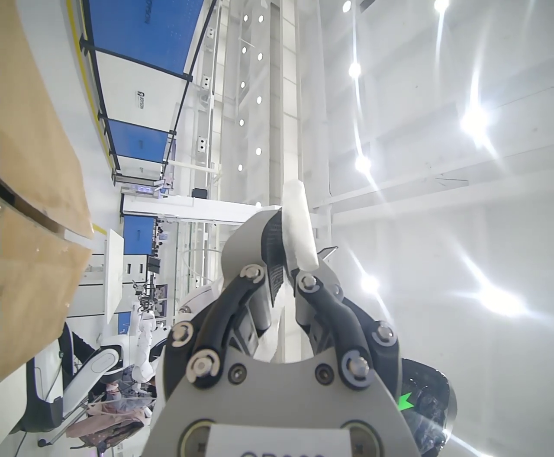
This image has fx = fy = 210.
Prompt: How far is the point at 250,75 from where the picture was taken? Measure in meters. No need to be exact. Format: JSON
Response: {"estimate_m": 9.50}

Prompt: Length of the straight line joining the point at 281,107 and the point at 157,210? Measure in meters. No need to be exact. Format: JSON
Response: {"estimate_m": 6.56}

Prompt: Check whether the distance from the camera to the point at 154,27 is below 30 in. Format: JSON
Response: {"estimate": false}

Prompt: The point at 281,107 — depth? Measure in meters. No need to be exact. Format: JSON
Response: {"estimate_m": 8.90}

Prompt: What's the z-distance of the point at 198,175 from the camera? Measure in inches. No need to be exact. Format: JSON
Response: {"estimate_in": 358}

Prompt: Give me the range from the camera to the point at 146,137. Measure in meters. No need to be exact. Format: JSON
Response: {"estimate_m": 3.68}

